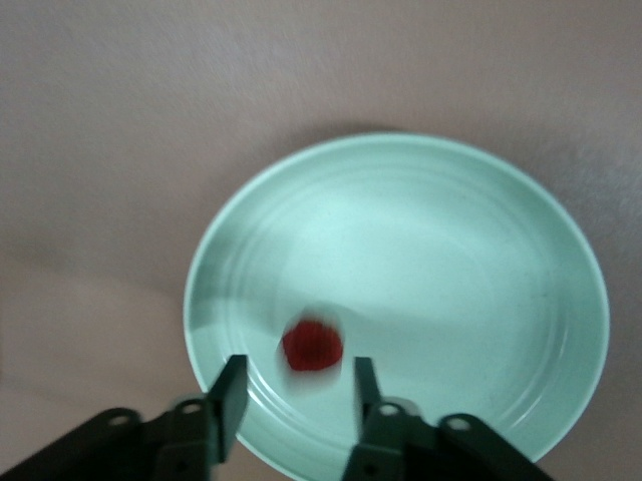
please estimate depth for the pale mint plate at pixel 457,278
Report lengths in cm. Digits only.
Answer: 19.2
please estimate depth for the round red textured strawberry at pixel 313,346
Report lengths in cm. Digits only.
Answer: 20.6
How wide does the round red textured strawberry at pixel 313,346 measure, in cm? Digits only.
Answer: 3.0
